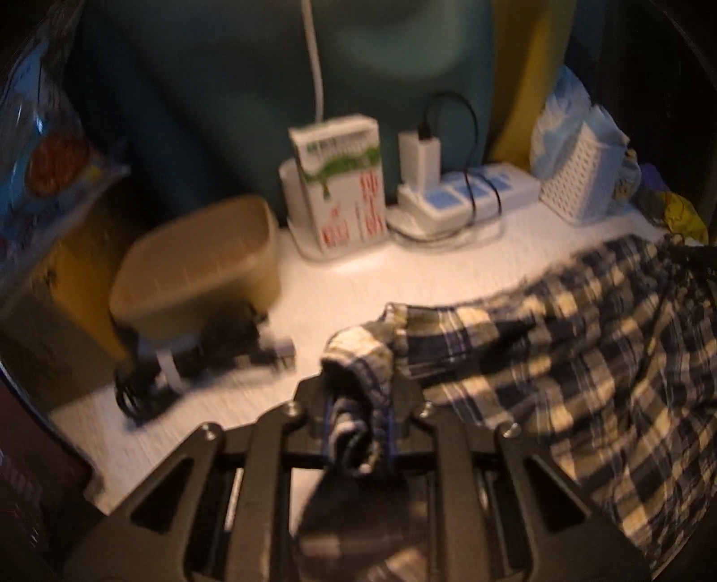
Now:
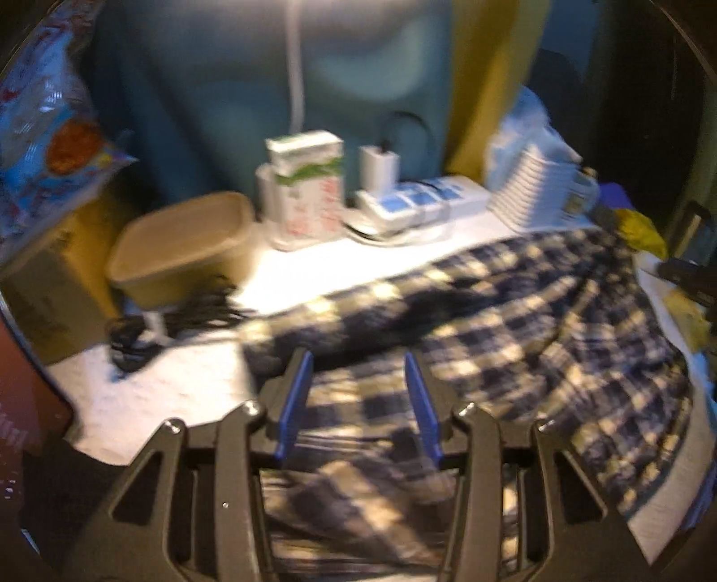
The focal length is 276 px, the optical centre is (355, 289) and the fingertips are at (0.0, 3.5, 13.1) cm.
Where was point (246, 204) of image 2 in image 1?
[269, 210]
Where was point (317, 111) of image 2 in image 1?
[343, 94]
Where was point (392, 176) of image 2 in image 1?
[437, 166]
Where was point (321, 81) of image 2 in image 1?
[347, 58]
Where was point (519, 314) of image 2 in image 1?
[614, 340]
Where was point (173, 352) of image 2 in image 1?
[195, 398]
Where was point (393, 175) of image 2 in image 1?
[438, 165]
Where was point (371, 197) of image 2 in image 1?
[415, 192]
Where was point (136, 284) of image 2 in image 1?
[144, 318]
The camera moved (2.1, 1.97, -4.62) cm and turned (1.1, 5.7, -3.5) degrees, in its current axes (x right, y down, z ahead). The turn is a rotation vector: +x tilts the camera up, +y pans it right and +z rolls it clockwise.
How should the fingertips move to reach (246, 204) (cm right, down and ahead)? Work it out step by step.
In image 1: (269, 210)
Lens distortion: small
With the camera's turn undone = (269, 210) rotated by (-1.1, -5.7, 3.5) degrees = (243, 207)
Shift in x = 243 − 246 = -3 px, too small to triangulate
Depth by eye ≈ 26.6 cm
Right of the camera ≈ -11.6 cm
Down from the camera ≈ -9.0 cm
From the fingertips = (right, down, depth) − fingertips = (-11.6, -9.0, 26.6) − (0.0, 3.5, 13.1) = (-11.6, -12.5, 13.5) cm
If I closed now, would that point be between the fingertips? no
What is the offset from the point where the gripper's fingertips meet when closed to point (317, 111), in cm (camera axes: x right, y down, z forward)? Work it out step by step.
In image 1: (343, 94)
Lens distortion: too large to triangulate
Depth by eye ≈ 25.1 cm
Right of the camera ≈ -4.1 cm
Down from the camera ≈ -19.3 cm
From the fingertips = (right, down, depth) − fingertips = (-4.1, -19.3, 25.1) − (0.0, 3.5, 13.1) = (-4.1, -22.8, 12.0) cm
If I closed now, would that point be between the fingertips? no
